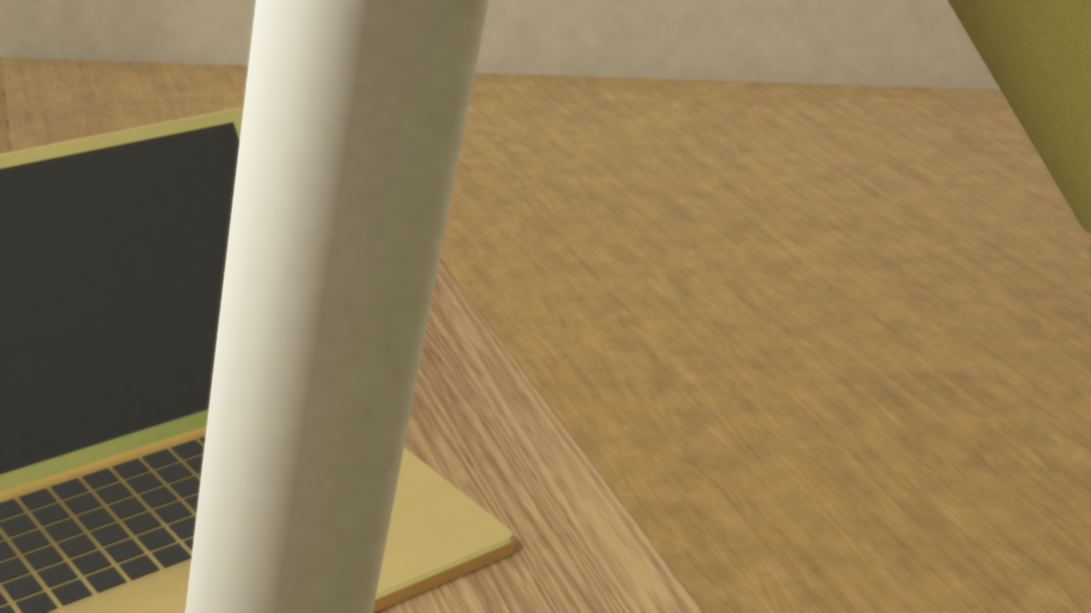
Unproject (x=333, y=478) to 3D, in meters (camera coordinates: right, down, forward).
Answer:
(-0.047, 0.038, 0.341)

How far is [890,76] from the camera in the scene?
4.000m

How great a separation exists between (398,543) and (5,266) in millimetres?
292

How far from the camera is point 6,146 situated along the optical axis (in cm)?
206.9

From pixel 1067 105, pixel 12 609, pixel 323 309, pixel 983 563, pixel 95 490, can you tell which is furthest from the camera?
pixel 983 563

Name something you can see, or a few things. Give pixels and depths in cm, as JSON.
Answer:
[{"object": "laptop", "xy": [143, 379], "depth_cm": 94.0}]

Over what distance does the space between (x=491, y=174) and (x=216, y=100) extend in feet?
2.714

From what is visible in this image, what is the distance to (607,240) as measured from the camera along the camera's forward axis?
3.038 metres

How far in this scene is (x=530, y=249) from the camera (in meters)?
2.989

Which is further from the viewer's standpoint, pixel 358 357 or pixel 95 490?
pixel 95 490

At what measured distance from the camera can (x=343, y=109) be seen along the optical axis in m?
0.298

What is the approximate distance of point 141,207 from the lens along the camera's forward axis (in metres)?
0.958

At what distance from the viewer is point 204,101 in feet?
12.222

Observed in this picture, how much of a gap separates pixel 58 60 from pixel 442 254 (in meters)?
1.586

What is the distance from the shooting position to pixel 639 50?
3.974m

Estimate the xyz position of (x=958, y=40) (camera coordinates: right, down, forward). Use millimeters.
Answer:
(1075, -693, 3957)

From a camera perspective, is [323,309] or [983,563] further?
[983,563]

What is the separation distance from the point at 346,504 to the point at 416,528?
1.723 ft
